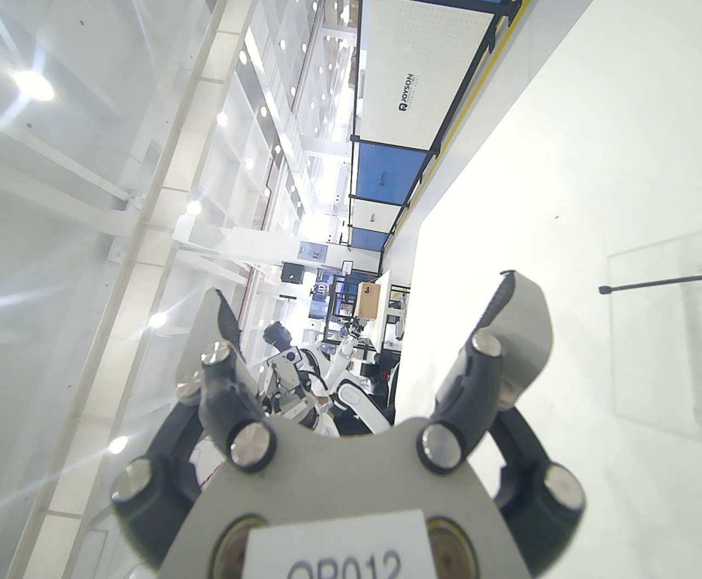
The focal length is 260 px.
the surface at column 420, row 407 z-depth = 0.535 meters
the surface at column 593, row 498 z-depth = 0.173 meters
the surface at column 301, row 419 z-depth = 0.409 meters
the surface at column 215, row 43 z-depth = 3.990 meters
the surface at column 607, row 541 z-depth = 0.159 meters
the surface at column 604, row 61 z-depth = 0.228 meters
